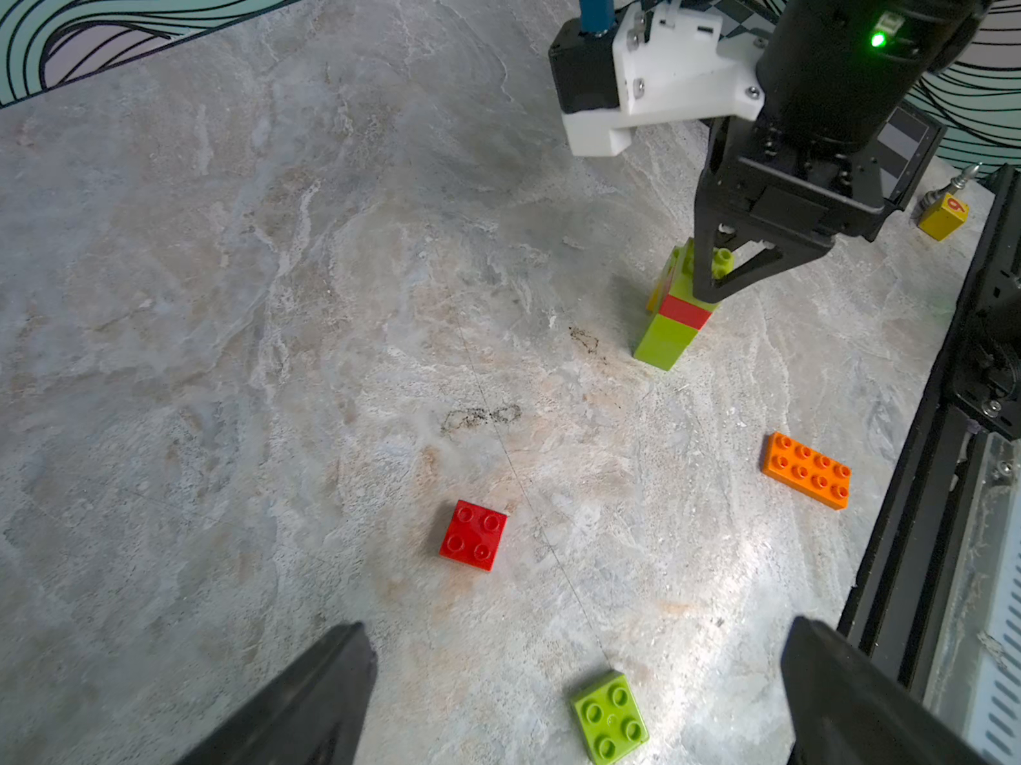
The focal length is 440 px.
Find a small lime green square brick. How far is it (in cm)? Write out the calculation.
Location: (615, 733)
Opposite edges: (582, 731), (637, 710)
Apparent size = √((637 − 582)² + (731 − 710)²) = 59 px
Physical size ≈ 3.2 cm
Depth = focal length × physical size / apparent size = 440 × 3.2 / 59 = 23.9 cm
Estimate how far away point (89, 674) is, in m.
0.219
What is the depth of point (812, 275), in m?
0.421
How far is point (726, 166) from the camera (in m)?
0.190
